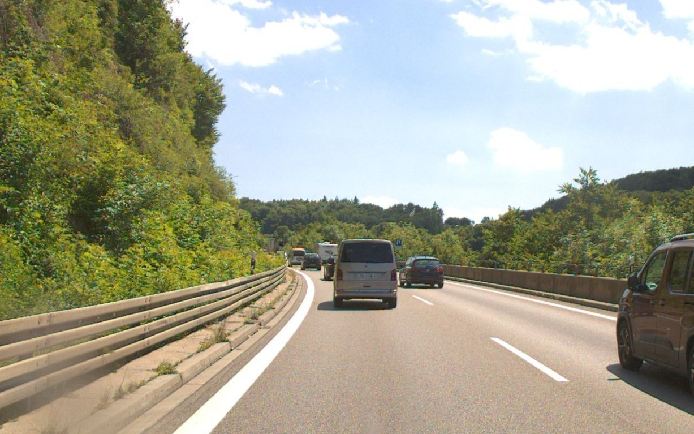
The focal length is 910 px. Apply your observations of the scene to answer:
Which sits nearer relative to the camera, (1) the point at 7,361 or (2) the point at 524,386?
(1) the point at 7,361

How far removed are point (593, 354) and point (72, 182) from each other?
32.2 ft

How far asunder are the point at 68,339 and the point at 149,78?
45706mm

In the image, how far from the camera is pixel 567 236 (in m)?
53.9

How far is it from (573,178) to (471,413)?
178ft

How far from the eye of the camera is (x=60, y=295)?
39.8 ft

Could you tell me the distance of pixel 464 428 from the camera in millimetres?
8102

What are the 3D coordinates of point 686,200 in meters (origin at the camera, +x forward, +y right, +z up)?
(46.19, 17.47, 0.81)

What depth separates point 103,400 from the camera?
8.57 meters

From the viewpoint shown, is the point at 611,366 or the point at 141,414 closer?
the point at 141,414

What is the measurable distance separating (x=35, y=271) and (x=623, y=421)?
8.41 meters

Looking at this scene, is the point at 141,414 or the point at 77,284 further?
the point at 77,284

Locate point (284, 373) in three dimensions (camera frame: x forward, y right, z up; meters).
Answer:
(12.02, -0.81, -1.96)

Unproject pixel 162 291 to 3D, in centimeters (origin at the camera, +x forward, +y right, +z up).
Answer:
(1442, -287, -111)

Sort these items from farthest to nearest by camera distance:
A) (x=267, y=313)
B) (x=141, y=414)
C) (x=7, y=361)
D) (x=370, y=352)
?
(x=267, y=313)
(x=370, y=352)
(x=141, y=414)
(x=7, y=361)

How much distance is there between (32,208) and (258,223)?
47598mm

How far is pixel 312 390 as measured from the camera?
34.0 feet

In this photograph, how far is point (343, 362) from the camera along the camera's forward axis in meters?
13.0

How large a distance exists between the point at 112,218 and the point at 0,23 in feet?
22.4

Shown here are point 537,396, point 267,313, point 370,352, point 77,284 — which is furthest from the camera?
point 267,313

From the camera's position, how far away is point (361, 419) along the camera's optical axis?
8.60 metres

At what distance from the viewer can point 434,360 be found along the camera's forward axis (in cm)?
1334

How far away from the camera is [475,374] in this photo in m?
11.6
